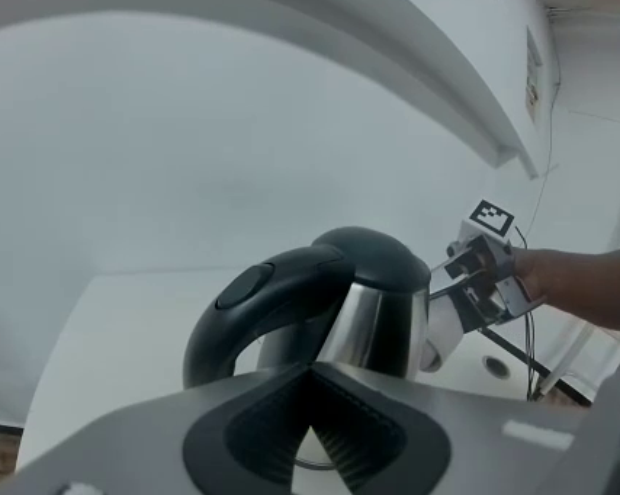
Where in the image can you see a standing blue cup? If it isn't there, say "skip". skip
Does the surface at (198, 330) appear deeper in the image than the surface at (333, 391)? yes
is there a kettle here yes
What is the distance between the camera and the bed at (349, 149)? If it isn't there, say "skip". skip
